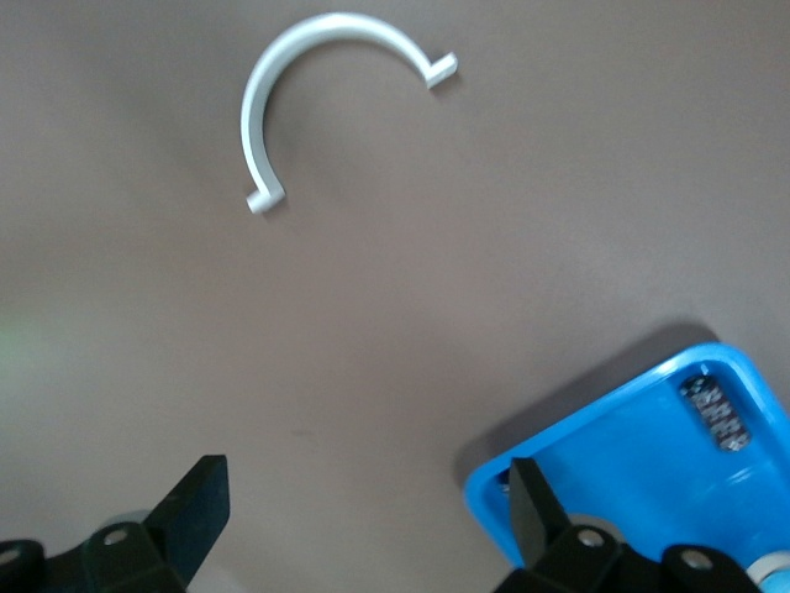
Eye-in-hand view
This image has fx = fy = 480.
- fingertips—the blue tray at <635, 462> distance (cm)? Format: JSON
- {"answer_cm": 36.3}
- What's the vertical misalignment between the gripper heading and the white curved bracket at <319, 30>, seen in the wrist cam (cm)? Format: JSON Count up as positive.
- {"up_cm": 24.9}
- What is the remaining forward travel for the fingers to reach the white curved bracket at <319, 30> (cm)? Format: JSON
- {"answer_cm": 21.7}
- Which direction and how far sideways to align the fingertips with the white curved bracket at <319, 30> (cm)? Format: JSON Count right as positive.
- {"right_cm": -5.0}
